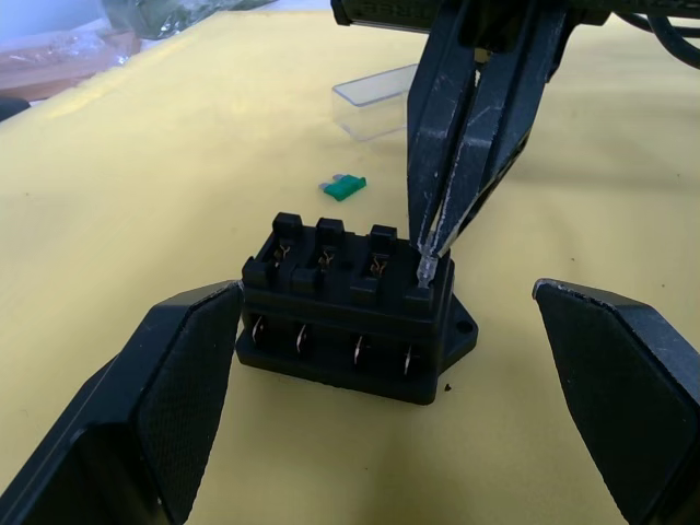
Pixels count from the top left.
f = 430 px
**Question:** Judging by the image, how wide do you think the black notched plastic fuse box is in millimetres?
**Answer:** 51

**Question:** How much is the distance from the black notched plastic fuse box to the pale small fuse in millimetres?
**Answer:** 23

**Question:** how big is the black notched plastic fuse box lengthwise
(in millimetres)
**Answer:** 76

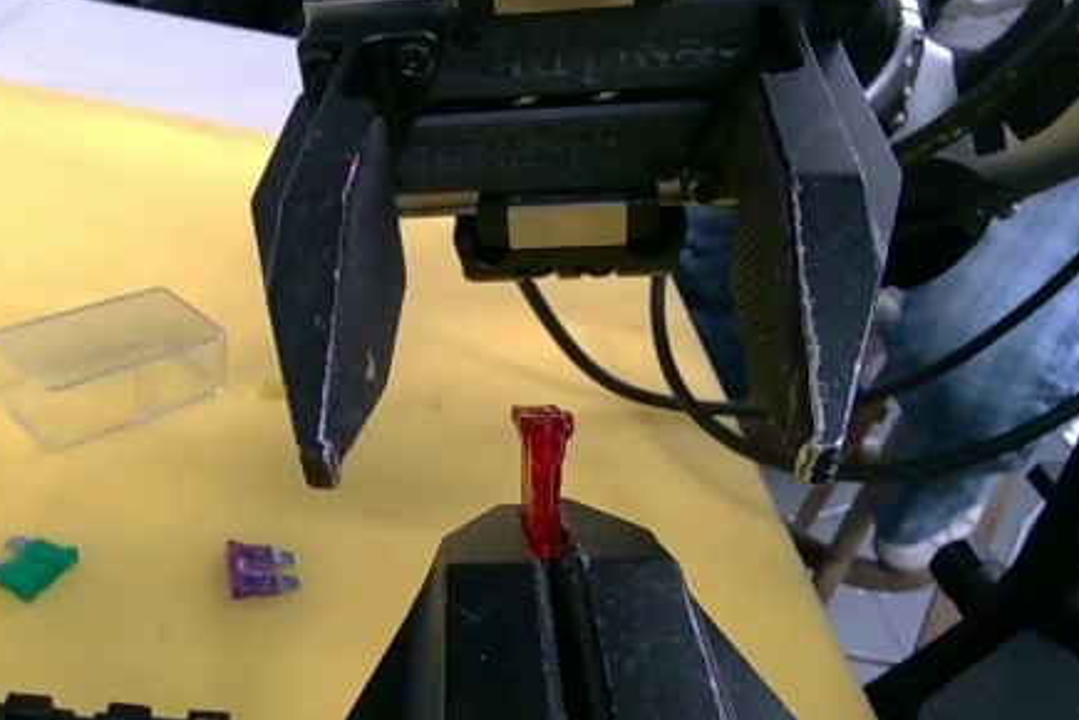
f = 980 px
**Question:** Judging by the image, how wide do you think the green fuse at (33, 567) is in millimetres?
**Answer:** 17

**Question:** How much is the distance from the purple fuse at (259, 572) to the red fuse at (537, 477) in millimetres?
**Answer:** 173

